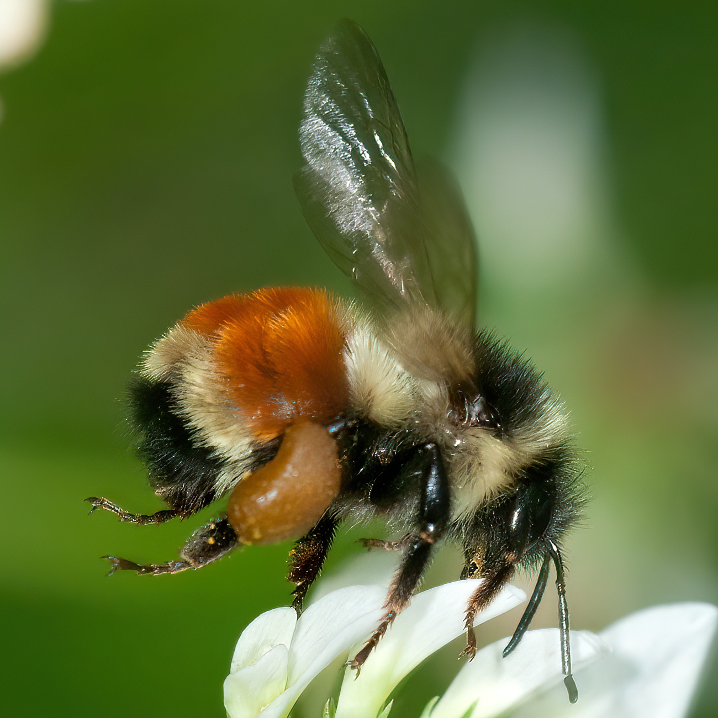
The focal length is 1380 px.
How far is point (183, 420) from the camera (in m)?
0.032
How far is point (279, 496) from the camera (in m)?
0.031
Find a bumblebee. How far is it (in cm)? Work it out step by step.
Position in the image: (364, 383)
Edges: (323, 46), (379, 639)
Size in the image = √((379 − 323)² + (639 − 46)²) = 596 px
True size ≈ 1.4 cm
Depth = focal length × true size ÷ size in the image = 1380 × 1.4 ÷ 596 = 3.2 cm
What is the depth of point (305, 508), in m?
0.031
